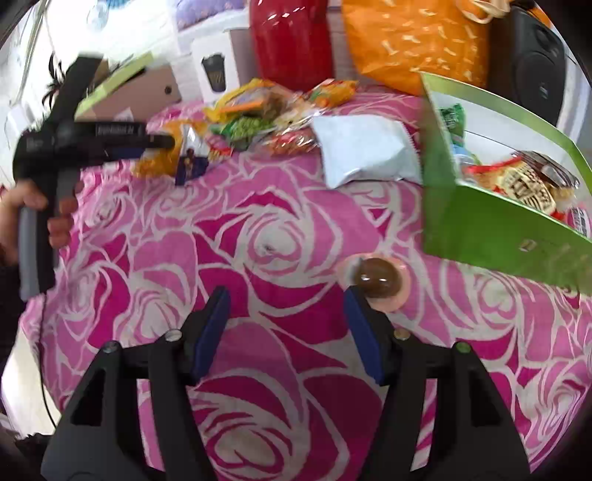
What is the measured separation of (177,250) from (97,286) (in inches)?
3.68

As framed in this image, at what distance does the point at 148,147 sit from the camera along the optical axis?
0.613ft

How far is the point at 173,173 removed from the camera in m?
0.224

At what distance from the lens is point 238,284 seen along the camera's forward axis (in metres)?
0.140

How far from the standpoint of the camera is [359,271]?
0.126 meters

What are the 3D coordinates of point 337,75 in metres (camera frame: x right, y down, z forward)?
(0.103, -0.312, 0.365)

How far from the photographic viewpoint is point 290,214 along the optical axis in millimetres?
168

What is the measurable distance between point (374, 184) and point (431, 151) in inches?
2.27

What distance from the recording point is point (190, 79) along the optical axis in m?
0.454

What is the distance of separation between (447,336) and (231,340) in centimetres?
12.6

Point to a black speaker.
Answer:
(533, 59)

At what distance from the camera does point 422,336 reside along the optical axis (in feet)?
0.332

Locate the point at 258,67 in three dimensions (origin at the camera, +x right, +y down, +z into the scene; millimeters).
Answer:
(-46, -280, 309)

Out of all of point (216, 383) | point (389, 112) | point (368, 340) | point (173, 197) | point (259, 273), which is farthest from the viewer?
point (389, 112)

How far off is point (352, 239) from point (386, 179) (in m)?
0.070

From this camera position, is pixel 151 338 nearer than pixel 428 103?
Yes

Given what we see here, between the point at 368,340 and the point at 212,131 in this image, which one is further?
the point at 212,131

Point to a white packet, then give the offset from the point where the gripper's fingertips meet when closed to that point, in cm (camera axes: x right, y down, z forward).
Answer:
(366, 151), offset (6.1, -9.9, 3.1)

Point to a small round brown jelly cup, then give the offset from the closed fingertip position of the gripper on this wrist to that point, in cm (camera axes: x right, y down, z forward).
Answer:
[377,278], offset (5.0, -1.1, -1.0)

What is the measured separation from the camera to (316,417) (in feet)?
0.275

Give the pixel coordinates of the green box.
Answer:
(492, 221)
